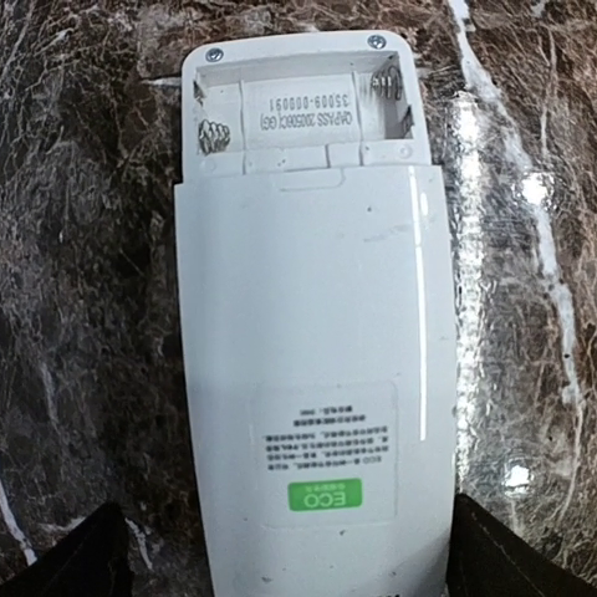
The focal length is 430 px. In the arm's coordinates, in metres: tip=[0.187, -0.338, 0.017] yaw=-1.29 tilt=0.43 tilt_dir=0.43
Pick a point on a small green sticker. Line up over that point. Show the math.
Small green sticker: pixel (338, 494)
Where the gripper would land: (287, 526)
Error right in the picture ≈ 0.011 m
Error up in the picture ≈ 0.014 m
Picture right, in the arm's axes = (cos(yaw), sin(yaw)) = (cos(-1.29), sin(-1.29)) = (0.277, -0.961)
Picture up, in the arm's axes = (-sin(yaw), cos(yaw)) = (0.961, 0.277)
Move = error right * picture right + error up * picture up = 0.011 * (0.277, -0.961) + 0.014 * (0.961, 0.277) = (0.017, -0.007) m
New position = tip + move = (0.187, -0.338) + (0.017, -0.007) = (0.204, -0.345) m
Length of the move = sqrt(0.017^2 + (-0.007)^2) = 0.018 m
Lined up before moving (within 0.02 m)? 0.018 < 0.02, so yes
